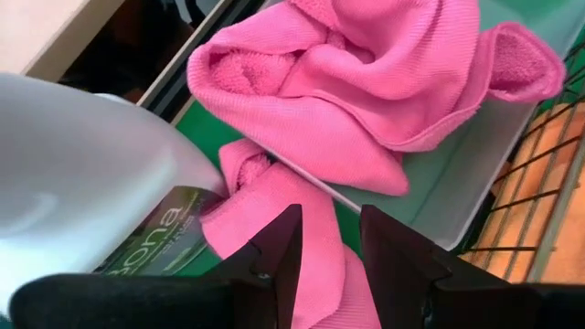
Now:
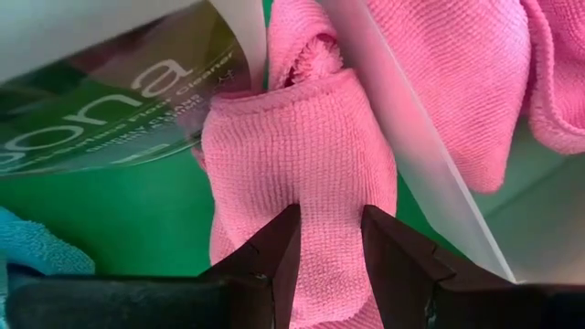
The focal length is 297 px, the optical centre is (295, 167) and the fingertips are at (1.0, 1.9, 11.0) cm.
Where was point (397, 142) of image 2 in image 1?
[320, 188]
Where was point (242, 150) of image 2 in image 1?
[222, 233]
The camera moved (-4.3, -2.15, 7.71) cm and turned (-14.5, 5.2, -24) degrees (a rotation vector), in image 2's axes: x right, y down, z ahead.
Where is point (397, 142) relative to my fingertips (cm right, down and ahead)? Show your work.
Match in image 1: (320, 188)
Lens distortion: small
Without the rotation = (320, 188) rotated by (14.5, -5.2, 24) degrees = (299, 117)
Disparity in x = 299 - 397 = -98 px
Pixels from centre = 299 - 295 = 4 px
Depth = (focal length · move right - pixels from centre · move ahead) / disparity = (297 · (-4.3) - 4 · 7.71) / (-98) = (-1277.1 - 30.84) / (-98) = -1307.94 / (-98) = 13.3 cm
Right of the camera = (x - centre x) · depth / focal length = (397 - 295) · 13.3 / 297 = 4.6 cm
Down from the camera = (y - centre y) · depth / focal length = (142 - 167) · 13.3 / 297 = -1.1 cm
Offset = (right, down, depth) - fingertips = (4.6, -1.1, 13.3) - (1.0, 1.9, 11.0) = (3.6, -3.0, 2.3) cm
Between the fingers? no
